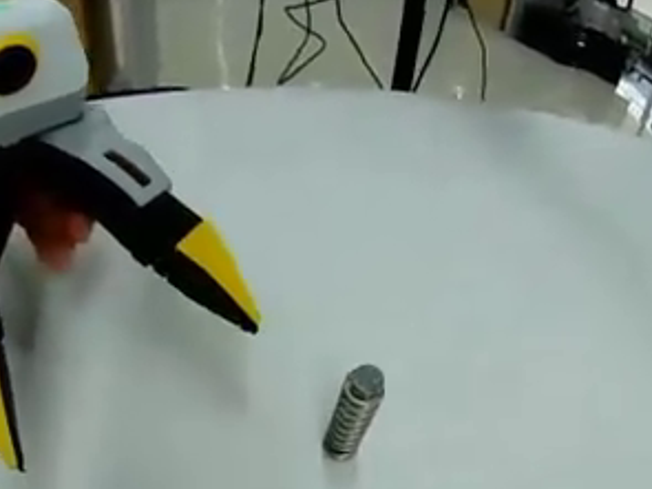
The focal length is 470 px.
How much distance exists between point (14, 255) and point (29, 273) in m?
0.026

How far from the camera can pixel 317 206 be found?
33.0cm

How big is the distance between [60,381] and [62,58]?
0.154 metres

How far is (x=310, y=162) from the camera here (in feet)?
1.227

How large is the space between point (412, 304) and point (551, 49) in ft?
16.312

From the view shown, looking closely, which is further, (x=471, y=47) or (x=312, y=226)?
(x=471, y=47)

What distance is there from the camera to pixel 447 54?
3288mm

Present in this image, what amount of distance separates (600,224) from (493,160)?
0.118 metres

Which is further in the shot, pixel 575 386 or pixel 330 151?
pixel 330 151

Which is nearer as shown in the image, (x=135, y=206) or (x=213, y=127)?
(x=135, y=206)

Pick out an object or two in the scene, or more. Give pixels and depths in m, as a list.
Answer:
- spring (356,412): 0.168 m

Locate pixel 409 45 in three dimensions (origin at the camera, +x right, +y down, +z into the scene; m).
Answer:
(0.155, -0.343, 0.749)

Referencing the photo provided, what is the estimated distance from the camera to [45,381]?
0.643ft

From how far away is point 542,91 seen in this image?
10.470ft

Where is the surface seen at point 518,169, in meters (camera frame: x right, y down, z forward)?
(0.188, -0.079, 0.428)

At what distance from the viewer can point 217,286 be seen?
0.596ft

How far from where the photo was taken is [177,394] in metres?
0.204

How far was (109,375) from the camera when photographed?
206mm
